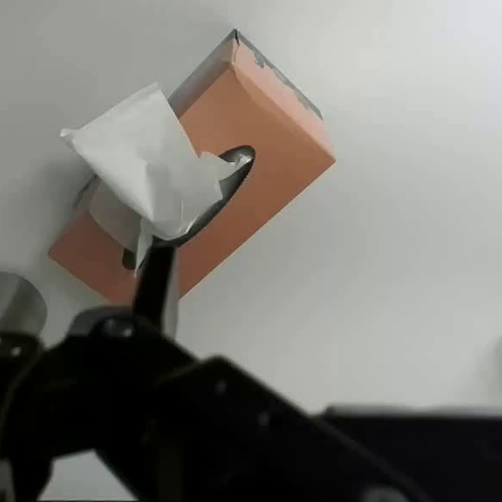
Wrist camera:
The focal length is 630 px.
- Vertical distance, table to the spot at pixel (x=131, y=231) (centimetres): 13
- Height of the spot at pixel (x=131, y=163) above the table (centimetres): 19
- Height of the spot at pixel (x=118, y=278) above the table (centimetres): 12
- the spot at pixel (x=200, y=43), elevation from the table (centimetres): 0
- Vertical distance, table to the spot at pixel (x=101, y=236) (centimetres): 12
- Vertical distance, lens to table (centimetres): 59
